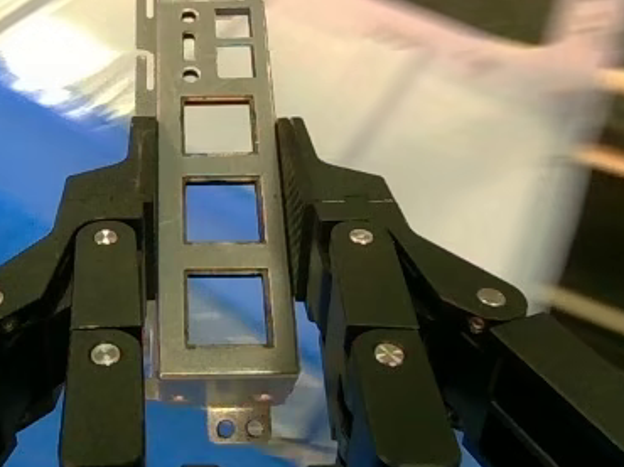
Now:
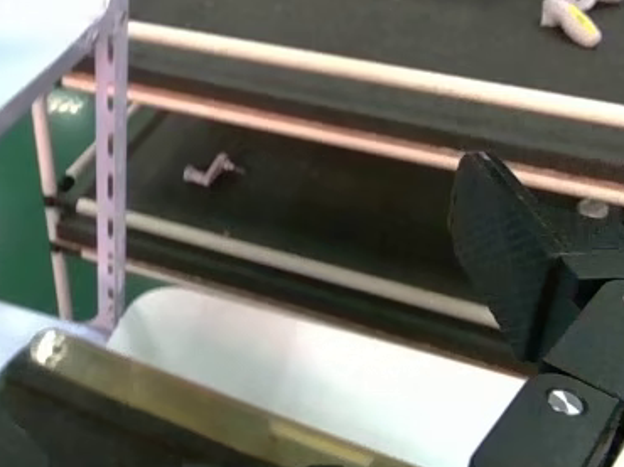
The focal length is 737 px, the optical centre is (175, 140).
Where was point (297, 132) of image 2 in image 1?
out of view
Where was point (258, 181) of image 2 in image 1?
hidden
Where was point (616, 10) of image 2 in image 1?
out of view
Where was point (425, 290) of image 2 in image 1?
out of view
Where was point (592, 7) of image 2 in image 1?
out of view
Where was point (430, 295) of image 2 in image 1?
out of view
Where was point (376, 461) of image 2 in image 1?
out of view
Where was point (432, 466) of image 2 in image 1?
out of view
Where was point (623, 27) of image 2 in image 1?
out of view
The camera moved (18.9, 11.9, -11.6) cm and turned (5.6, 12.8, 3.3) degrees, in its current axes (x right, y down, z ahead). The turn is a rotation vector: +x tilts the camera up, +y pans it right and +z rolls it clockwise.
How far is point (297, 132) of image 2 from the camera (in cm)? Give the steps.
Same point in image 1: out of view, so can't triangulate
Estimated depth ≈ 107.6 cm
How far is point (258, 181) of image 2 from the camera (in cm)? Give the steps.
Same point in image 1: hidden, so can't triangulate
Estimated depth ≈ 145.7 cm
